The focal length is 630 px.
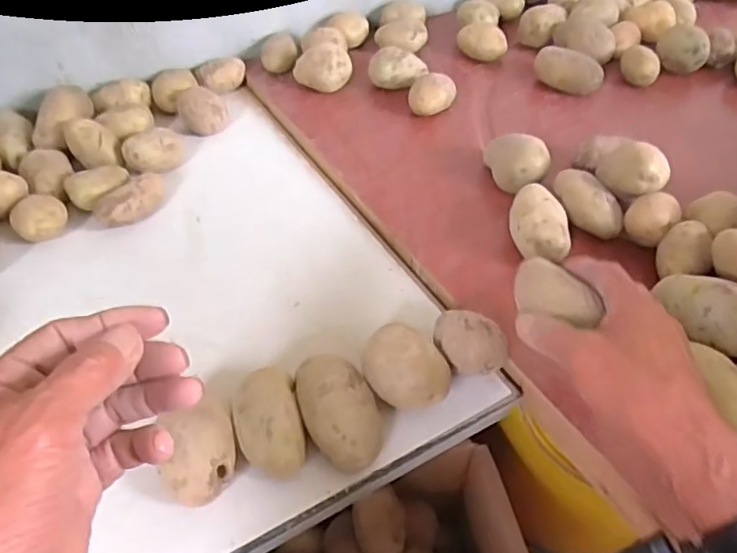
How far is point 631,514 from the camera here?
0.449 meters

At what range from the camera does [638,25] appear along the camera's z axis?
0.872 meters

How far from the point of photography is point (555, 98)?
796mm

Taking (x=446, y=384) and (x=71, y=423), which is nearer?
(x=71, y=423)

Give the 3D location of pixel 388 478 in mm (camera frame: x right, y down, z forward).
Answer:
(15, 150, 465)

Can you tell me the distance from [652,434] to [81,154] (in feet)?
1.981

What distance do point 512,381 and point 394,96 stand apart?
1.386 feet

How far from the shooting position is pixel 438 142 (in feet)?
2.370

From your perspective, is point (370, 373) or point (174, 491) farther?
point (370, 373)

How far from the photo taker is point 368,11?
868 millimetres

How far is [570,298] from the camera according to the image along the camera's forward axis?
1.423ft

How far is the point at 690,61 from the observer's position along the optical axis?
819 mm

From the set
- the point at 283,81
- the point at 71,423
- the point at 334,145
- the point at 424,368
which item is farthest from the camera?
the point at 283,81

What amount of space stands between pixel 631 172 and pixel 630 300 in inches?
9.38

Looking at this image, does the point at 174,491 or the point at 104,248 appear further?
the point at 104,248

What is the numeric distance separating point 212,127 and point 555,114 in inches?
16.43

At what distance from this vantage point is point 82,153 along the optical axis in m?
0.664

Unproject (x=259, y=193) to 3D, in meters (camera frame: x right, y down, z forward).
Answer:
(-0.117, -0.089, 0.673)

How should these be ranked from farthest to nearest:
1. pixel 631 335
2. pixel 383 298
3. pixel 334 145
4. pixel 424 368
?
pixel 334 145 > pixel 383 298 > pixel 424 368 > pixel 631 335

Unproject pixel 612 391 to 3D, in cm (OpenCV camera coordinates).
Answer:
(13.6, 6.4, 35.2)

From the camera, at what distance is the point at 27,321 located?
0.543 meters

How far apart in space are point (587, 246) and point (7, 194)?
0.567 metres

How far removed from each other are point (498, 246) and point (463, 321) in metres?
0.135
